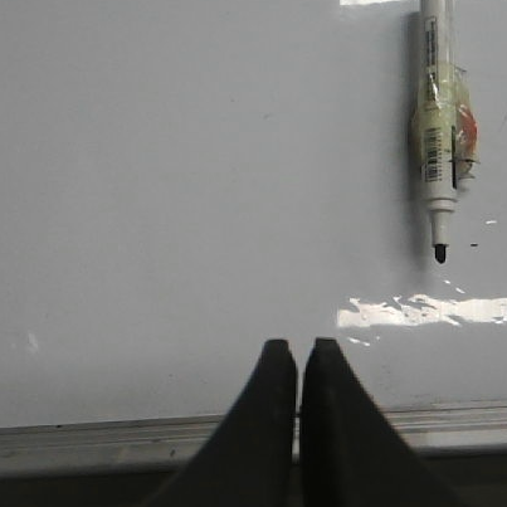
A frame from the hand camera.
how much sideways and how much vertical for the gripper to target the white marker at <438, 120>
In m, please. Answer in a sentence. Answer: Along its own axes, the gripper should go toward the white marker at <438, 120> by 0.062 m right and 0.014 m up.
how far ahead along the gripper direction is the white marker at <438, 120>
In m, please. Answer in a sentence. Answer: Measured along the approach axis, the fingertips are short of the white marker at <438, 120> by 0.164 m.
